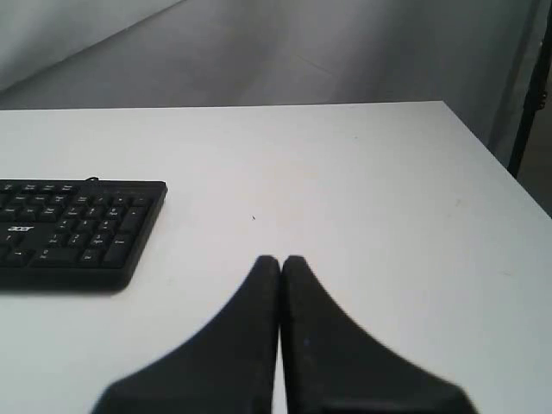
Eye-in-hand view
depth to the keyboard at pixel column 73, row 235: 37.9 cm
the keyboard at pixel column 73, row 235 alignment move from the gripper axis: 17.7 cm to the left and 9.6 cm down
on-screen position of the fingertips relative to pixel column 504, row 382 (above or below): above
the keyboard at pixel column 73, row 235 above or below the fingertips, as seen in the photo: above
